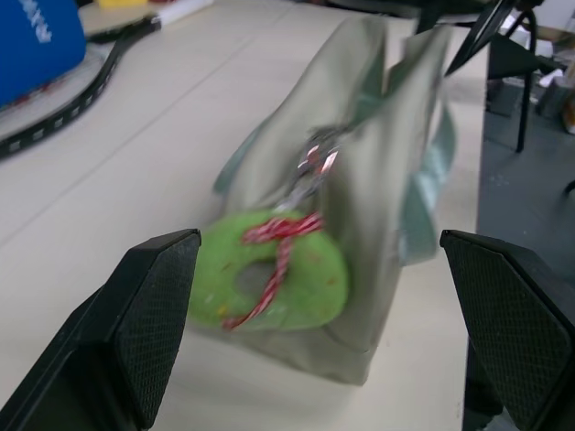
Need depth of pixel (102,155) from the camera. Give it in centimeters. A rough figure will do. Reply in plain English. I'd say 39 cm.
What's nearer the camera in this picture, pixel (342,341) or pixel (6,250)? Reply in plain English. It's pixel (342,341).
Depth to pixel (64,16), please. Give it in centimeters. A rough figure will do. Reply in plain English. Somewhere near 46 cm.
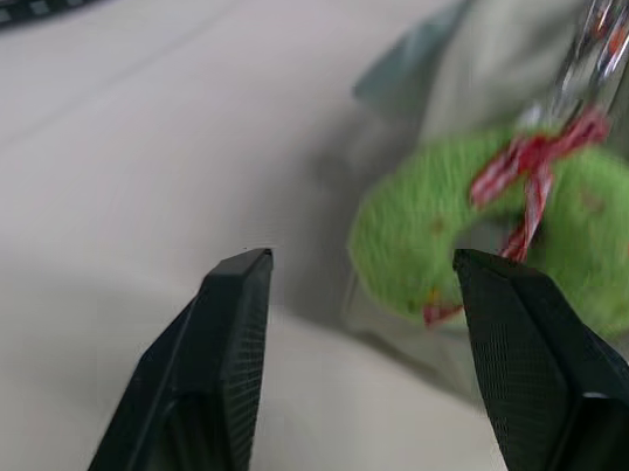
Need depth of the green plush keychain at (509,231) from the camera. Give it in centimeters. A rough figure will do. Reply in plain English. I'd say 11 cm.
What's nearer the camera in this picture, pixel (111,83) or pixel (257,267)? Reply in plain English. It's pixel (257,267).
Depth to pixel (130,67), please. Give it in centimeters. A rough figure will do. Reply in plain English. Somewhere near 32 cm.
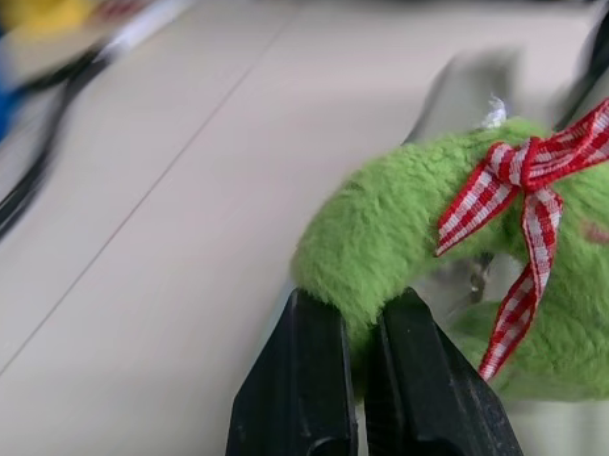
Need depth of pixel (545,172) from the camera. Give it in centimeters. A rough figure will do. Reply in plain English. I'd say 8 cm.
Depth to the red checked bow at (521,188), please. Give it in centimeters. A rough figure will do. Reply in plain English. Somewhere near 8 cm.
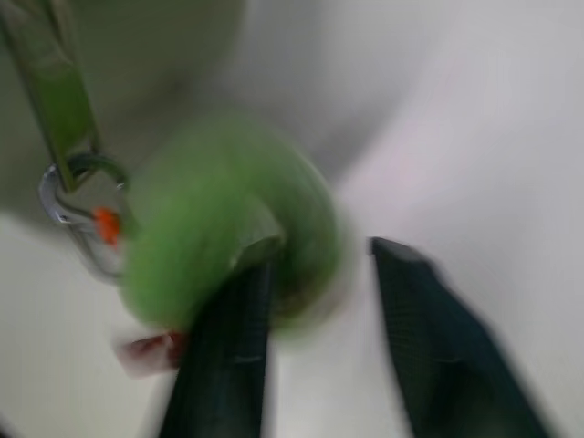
Need depth of the plush ball at (229,220) from the camera. Give it in centimeters. A rough figure will do. Reply in plain English. I'd say 9 cm.
Depth to pixel (189,330), please. Give it in centimeters. A rough figure will do. Reply in plain English. Somewhere near 7 cm.
